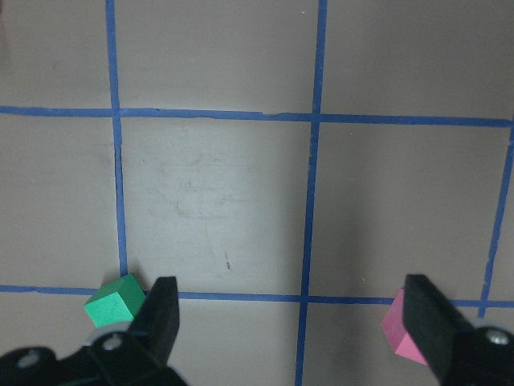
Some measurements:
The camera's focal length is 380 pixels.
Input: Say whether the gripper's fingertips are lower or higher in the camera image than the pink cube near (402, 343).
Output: Higher.
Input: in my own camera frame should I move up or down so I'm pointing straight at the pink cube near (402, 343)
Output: Down.
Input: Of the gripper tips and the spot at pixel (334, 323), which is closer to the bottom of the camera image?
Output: The spot at pixel (334, 323).
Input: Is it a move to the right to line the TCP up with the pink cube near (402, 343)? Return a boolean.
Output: True
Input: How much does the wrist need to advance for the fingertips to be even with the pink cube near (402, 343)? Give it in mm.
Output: Around 260mm.
